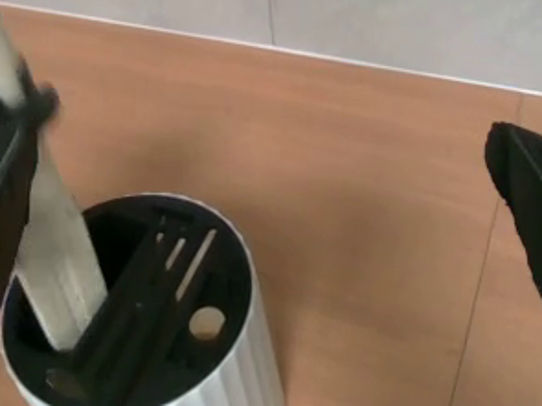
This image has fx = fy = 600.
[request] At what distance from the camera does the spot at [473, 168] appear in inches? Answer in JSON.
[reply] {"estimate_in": 26.8}
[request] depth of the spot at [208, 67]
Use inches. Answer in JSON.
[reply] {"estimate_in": 33.5}
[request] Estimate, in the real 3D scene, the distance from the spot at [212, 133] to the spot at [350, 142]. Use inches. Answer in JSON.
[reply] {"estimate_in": 6.8}
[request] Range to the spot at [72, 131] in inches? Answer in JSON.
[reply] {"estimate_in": 30.6}
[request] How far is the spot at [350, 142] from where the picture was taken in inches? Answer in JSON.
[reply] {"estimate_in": 28.4}
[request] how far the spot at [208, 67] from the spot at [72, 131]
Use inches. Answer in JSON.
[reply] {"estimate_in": 8.4}
